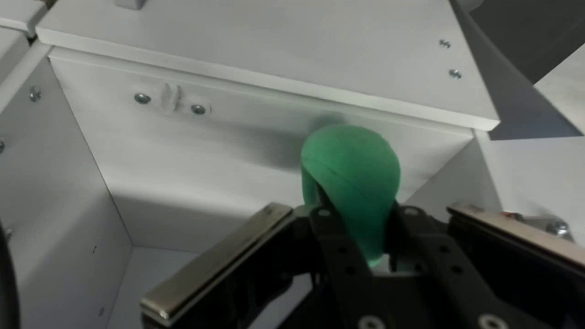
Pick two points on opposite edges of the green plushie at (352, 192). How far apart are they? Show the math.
Physical size ~ 4.4 cm
Opposite edges: (302, 180), (393, 202)
Apparent size = sqrt((393 - 302)**2 + (202 - 180)**2) = 94 px
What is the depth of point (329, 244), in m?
0.10
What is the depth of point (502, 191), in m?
0.17
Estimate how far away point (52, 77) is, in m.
0.17
